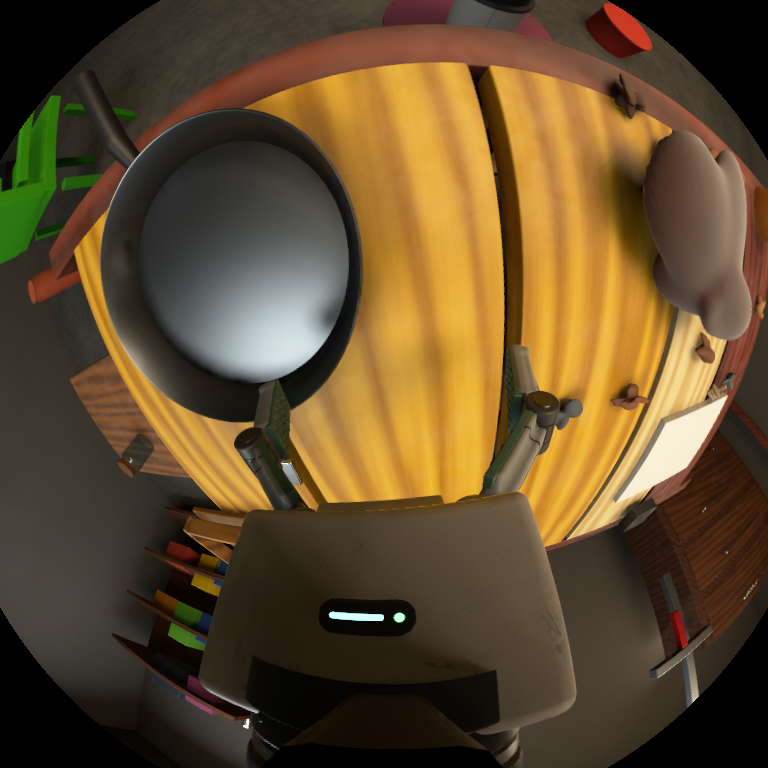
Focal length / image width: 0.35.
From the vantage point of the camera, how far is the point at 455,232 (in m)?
0.161

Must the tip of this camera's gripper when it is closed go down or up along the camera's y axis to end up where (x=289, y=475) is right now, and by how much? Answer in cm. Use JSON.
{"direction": "down", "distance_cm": 11.5}

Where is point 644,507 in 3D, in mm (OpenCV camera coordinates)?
(613, 291, 366)

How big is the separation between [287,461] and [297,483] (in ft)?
0.134

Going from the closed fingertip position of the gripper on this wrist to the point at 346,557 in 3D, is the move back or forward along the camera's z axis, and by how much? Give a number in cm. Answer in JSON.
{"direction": "back", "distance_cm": 10.9}

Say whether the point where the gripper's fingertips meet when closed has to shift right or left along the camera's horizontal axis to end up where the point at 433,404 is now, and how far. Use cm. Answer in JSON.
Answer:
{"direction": "right", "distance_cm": 4.1}

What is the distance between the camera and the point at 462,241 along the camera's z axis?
164mm

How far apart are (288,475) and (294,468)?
0.056 feet

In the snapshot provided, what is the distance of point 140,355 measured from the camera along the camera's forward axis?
179mm

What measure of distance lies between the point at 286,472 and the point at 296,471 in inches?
0.51

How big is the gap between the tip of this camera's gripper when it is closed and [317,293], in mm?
86

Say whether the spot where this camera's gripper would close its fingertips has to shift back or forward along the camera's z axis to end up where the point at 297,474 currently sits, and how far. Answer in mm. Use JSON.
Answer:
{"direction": "forward", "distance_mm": 142}

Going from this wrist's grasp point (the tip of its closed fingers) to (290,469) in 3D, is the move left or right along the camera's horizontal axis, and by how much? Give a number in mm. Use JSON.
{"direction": "left", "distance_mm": 115}

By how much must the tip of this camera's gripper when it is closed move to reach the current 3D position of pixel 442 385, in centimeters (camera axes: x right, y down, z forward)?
(4.7, 0.5, 7.3)

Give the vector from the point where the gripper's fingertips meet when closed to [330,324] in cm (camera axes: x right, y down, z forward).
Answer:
(-4.5, -4.2, 3.9)

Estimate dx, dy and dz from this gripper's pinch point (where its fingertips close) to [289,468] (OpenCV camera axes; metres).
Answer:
(-0.116, 0.103, 0.133)

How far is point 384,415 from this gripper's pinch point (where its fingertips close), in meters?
0.099

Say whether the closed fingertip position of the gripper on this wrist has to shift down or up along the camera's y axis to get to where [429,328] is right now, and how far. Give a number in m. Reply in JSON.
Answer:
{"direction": "up", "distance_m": 0.040}

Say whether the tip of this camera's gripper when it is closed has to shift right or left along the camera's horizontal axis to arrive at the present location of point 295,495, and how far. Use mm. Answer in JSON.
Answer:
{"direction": "left", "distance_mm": 36}

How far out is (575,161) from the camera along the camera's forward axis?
0.115 meters
